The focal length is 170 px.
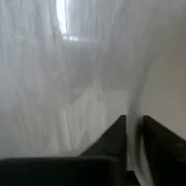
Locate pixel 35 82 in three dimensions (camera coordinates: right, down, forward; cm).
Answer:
(-4.8, -0.9, 15.3)

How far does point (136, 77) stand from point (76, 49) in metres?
0.055

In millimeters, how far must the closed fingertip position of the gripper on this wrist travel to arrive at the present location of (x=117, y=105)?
47

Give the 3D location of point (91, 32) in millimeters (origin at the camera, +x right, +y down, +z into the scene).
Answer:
(-1, -47, 132)

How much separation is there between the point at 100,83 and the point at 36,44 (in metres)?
0.060

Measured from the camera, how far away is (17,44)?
14.3 cm

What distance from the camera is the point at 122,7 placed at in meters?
0.121

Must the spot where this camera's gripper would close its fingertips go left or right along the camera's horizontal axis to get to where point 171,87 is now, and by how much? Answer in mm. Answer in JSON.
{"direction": "right", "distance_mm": 22}

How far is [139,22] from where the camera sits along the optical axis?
12.3 cm

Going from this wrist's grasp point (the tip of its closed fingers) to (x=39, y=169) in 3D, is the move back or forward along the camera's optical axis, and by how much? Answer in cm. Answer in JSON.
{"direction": "back", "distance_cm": 6.8}

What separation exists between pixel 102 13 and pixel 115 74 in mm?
48

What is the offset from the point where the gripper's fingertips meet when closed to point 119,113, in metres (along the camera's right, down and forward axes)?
(-0.003, -0.001, 0.049)

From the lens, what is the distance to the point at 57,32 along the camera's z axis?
0.136 metres

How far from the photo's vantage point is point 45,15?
132mm

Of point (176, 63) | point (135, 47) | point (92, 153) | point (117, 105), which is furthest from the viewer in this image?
point (117, 105)

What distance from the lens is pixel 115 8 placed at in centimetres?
12.2

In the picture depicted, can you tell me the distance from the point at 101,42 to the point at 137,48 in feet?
0.095

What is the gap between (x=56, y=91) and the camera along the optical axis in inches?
6.03

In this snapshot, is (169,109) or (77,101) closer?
(169,109)

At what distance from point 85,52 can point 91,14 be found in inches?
1.14

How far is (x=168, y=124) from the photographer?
102 millimetres

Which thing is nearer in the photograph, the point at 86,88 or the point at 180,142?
the point at 180,142

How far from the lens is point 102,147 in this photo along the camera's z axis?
0.217 feet

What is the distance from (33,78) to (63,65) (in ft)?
0.092

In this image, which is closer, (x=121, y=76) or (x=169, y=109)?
(x=169, y=109)

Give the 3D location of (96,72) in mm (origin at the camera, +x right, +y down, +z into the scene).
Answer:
(4, -18, 144)

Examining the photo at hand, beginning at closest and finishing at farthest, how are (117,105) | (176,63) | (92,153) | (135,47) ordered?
(92,153) → (176,63) → (135,47) → (117,105)
